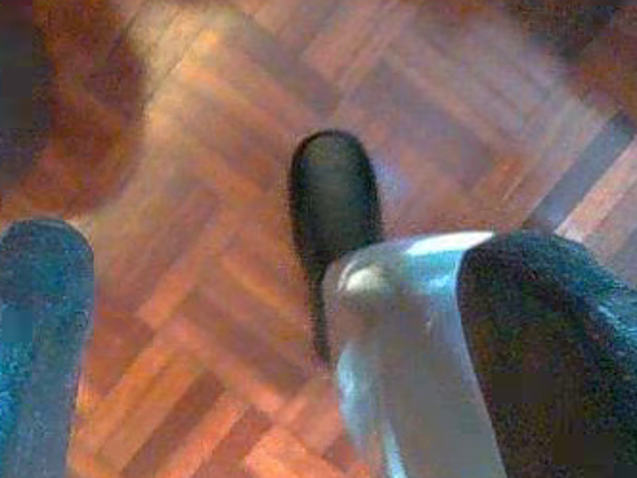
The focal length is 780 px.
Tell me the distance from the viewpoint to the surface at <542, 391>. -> 8.5 centimetres
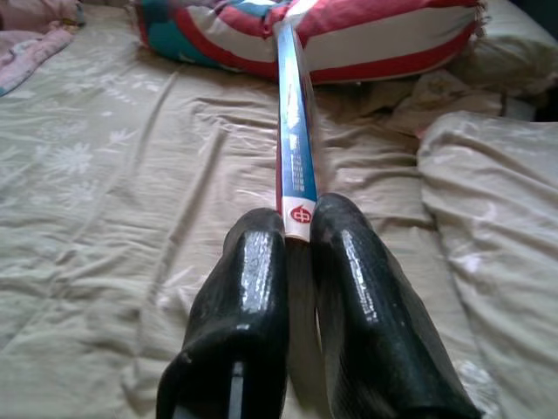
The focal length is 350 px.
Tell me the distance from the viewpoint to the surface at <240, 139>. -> 71.2 centimetres
